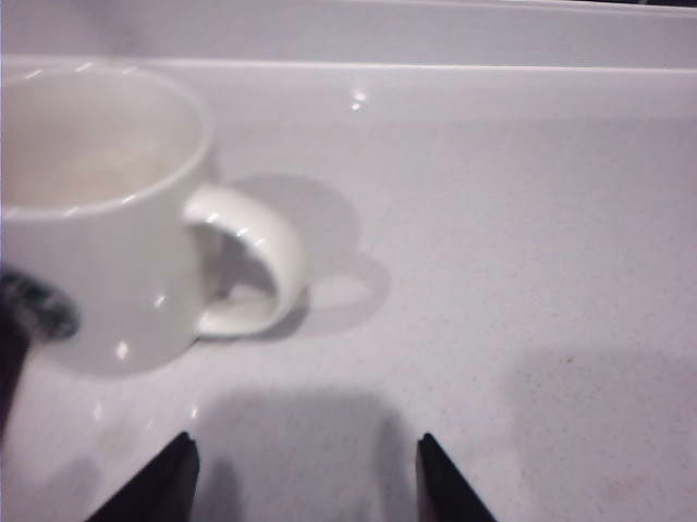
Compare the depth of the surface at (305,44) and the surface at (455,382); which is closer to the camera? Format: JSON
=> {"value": "surface at (455,382)"}
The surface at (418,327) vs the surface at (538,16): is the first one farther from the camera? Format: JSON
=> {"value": false}
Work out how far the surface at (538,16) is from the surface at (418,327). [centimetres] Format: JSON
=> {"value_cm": 32.2}
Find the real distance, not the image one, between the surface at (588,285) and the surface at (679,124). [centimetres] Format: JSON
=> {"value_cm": 24.3}
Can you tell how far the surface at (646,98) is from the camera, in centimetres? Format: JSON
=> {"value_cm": 44.1}
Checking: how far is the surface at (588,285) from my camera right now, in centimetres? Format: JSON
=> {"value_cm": 26.7}
